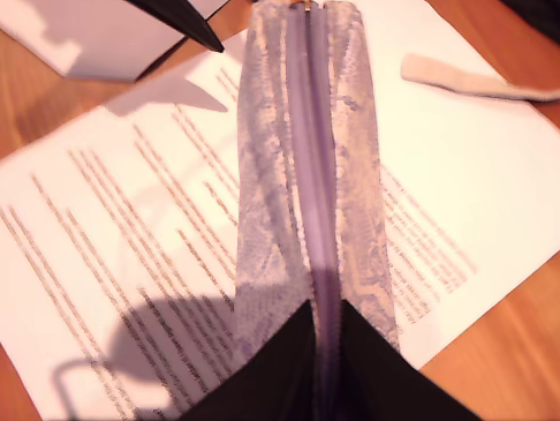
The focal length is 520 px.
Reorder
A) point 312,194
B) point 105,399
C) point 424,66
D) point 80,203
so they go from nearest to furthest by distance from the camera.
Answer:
point 312,194 < point 105,399 < point 80,203 < point 424,66

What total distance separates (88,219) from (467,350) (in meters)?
0.200

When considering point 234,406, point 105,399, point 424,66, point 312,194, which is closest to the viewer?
point 234,406

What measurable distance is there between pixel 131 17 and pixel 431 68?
182 mm

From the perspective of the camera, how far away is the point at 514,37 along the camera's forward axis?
0.322 meters

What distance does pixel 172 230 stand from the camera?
27.1 cm

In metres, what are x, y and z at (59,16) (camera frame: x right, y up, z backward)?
(-0.130, 0.114, -0.319)

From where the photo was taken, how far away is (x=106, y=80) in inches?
11.94

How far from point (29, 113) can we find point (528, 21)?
30.4 cm

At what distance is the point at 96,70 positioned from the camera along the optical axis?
0.305m

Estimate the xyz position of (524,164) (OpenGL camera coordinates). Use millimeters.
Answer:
(139, 26, -288)

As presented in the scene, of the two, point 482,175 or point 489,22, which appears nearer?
point 482,175

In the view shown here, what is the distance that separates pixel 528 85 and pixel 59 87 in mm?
274

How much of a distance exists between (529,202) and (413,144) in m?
0.071

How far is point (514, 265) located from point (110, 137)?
0.226 meters

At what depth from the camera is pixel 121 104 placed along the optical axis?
0.977ft

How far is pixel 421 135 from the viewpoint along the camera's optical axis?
0.967ft

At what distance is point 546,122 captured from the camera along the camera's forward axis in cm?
29.9

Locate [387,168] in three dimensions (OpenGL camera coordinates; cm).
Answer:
(6.0, 2.3, -28.7)

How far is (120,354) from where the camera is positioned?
9.80 inches

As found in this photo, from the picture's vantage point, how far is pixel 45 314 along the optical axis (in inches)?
10.05

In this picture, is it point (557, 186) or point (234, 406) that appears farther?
point (557, 186)

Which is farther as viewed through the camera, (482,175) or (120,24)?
(120,24)
